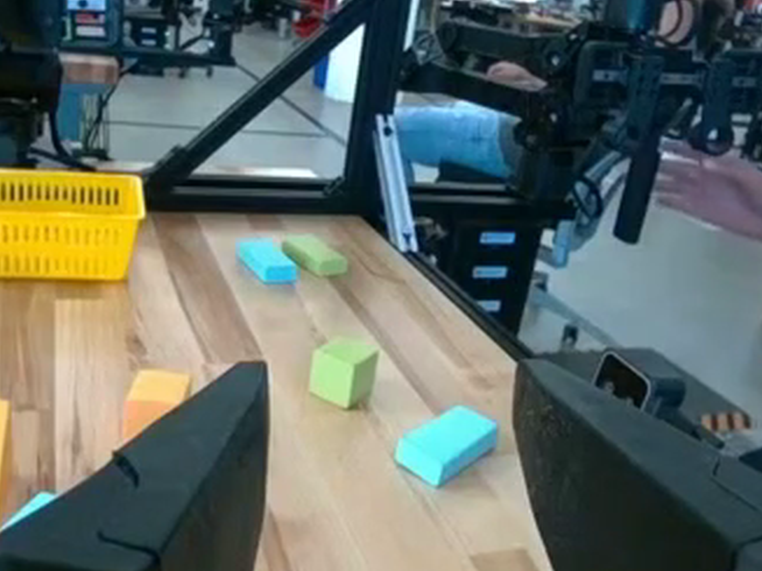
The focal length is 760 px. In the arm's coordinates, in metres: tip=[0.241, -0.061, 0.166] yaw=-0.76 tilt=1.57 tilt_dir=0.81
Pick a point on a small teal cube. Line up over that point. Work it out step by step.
Small teal cube: pixel (439, 448)
Going straight down, the gripper lands: below the picture
Gap right in the picture ~ 0.069 m
Gap up in the picture ~ 0.254 m
Picture right, in the arm's axes = (cos(yaw), sin(yaw)) = (cos(-0.76), sin(-0.76)) = (0.725, -0.689)
Picture up, in the arm's axes = (-sin(yaw), cos(yaw)) = (0.689, 0.725)
Move = gap right * picture right + gap up * picture up = 0.069 * (0.725, -0.689) + 0.254 * (0.689, 0.725) = (0.225, 0.137) m
Goal = tip + move = (0.241, -0.061) + (0.225, 0.137) = (0.466, 0.076) m
Length of the move = sqrt(0.225**2 + 0.137**2) = 0.263 m
Lined up before moving (within 0.02 m)? 0.263 >= 0.02, so no
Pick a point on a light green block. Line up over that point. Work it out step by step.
Light green block: pixel (341, 378)
Going straight down, the gripper lands: below the picture
Gap right in the picture ~ 0.014 m
Gap up in the picture ~ 0.310 m
Picture right, in the arm's axes = (cos(yaw), sin(yaw)) = (cos(-0.76), sin(-0.76)) = (0.725, -0.689)
Picture up, in the arm's axes = (-sin(yaw), cos(yaw)) = (0.689, 0.725)
Move = gap right * picture right + gap up * picture up = 0.014 * (0.725, -0.689) + 0.310 * (0.689, 0.725) = (0.224, 0.215) m
Goal = tip + move = (0.241, -0.061) + (0.224, 0.215) = (0.465, 0.154) m
Length of the move = sqrt(0.224**2 + 0.215**2) = 0.310 m
Lined up before moving (within 0.02 m)? 0.310 >= 0.02, so no
